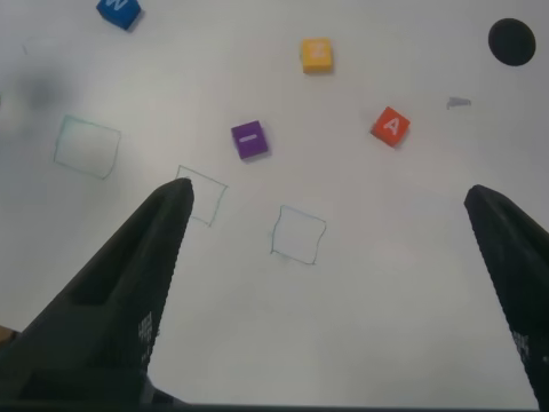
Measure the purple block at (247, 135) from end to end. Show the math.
Actual size ~ 3.2 cm
Edges: (244, 124), (254, 154)
Size in pixels = sqrt((254 - 244)**2 + (154 - 124)**2) = 32 px
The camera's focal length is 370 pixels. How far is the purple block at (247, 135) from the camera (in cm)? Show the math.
Distance from the camera = focal length * actual size / size in pixels = 370 * 3.2 / 32 = 37.0 cm
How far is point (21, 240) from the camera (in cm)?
35.2
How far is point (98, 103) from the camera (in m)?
0.374
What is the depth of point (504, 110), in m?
0.421
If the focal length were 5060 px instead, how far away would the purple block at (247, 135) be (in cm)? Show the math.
Distance from the camera = focal length * actual size / size in pixels = 5060 * 3.2 / 32 = 506.0 cm
